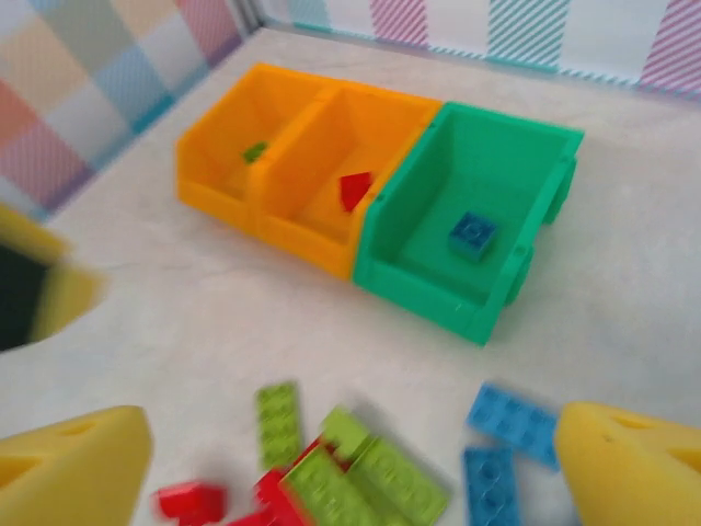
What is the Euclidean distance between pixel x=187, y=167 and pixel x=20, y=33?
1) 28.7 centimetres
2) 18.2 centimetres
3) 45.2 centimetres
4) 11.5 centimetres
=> 1
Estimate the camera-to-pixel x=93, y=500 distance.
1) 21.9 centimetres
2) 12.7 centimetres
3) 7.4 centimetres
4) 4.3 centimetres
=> 3
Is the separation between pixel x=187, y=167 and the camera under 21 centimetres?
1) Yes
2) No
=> 2
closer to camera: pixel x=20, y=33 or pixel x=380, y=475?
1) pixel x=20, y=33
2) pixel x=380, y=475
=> 2
